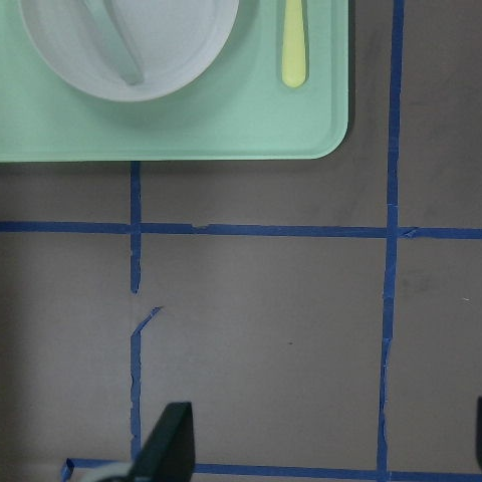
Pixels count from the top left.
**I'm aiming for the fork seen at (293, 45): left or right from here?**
Left, I think.

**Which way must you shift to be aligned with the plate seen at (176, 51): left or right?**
Left, that's it.

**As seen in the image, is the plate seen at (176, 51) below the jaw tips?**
No.

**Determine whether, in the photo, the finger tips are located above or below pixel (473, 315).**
The finger tips appear below pixel (473, 315) in the photo.

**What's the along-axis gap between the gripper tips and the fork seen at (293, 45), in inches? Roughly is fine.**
Looks like 11 inches.

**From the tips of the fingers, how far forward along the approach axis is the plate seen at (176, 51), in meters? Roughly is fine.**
0.29 meters more.

